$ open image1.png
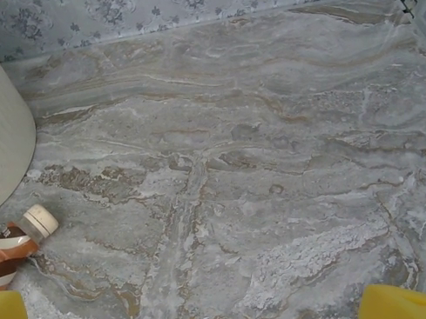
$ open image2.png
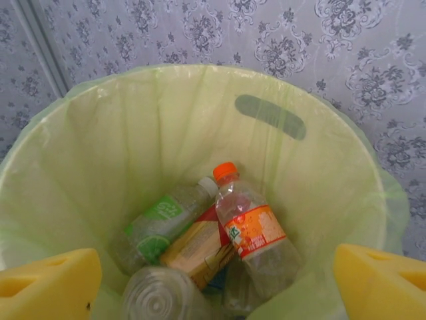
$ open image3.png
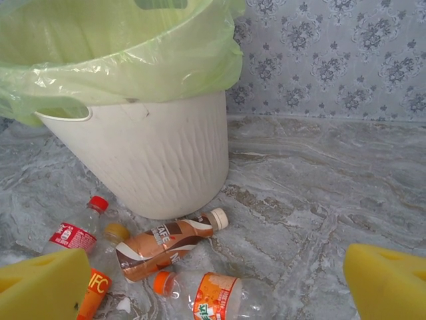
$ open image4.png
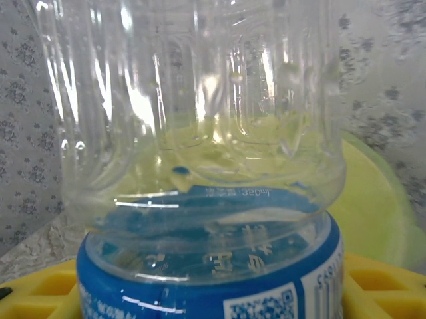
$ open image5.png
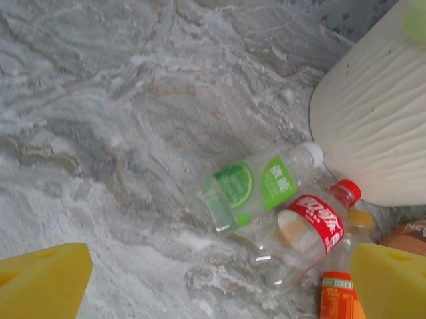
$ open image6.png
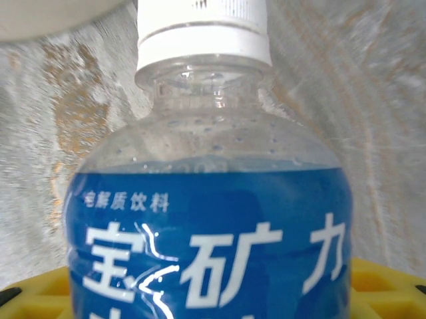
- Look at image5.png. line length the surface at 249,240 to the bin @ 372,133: 6.8 in.
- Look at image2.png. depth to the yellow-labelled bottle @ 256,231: 10.8 in.
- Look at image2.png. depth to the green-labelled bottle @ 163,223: 12.9 in.
